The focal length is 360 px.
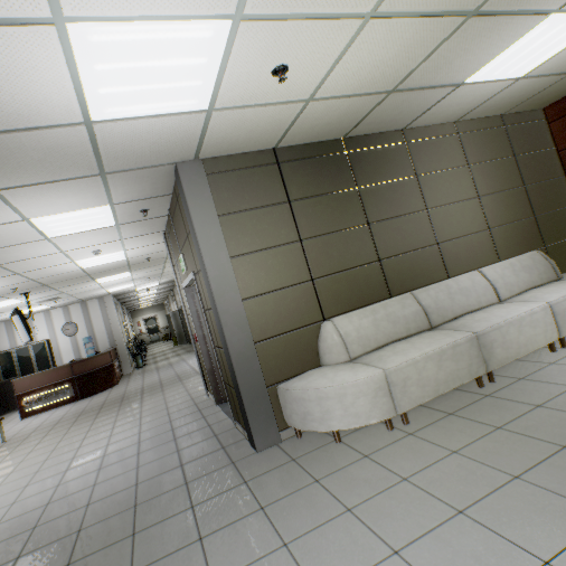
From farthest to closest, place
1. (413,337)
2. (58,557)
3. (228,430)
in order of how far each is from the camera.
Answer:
(228,430) → (413,337) → (58,557)

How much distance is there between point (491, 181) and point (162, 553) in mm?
6154

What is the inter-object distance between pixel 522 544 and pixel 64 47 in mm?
3693

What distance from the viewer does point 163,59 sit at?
2.29m

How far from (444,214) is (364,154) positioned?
4.79 ft

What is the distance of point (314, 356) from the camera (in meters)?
4.26

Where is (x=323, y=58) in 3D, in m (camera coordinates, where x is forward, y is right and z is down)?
(2.86, 0.32, -1.80)

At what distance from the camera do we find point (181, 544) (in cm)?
266

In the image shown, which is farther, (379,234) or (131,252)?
(131,252)

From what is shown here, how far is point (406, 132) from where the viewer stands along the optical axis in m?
5.16

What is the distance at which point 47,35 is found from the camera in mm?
1824

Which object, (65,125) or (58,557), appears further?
(58,557)

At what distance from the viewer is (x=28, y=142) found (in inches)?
106

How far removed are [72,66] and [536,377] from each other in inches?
193

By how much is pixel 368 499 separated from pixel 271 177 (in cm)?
338

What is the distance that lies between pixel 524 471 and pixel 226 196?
11.7ft

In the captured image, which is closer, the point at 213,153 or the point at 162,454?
the point at 213,153

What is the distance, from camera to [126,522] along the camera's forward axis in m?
3.14

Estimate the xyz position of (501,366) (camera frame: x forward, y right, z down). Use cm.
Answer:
(448, 258, 98)

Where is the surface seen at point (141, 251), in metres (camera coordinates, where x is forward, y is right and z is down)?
(7.86, -3.22, -0.73)

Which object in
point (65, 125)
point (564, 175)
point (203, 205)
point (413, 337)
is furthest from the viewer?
point (564, 175)

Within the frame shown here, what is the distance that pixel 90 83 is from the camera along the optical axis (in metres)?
2.28

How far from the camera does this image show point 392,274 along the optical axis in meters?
4.79
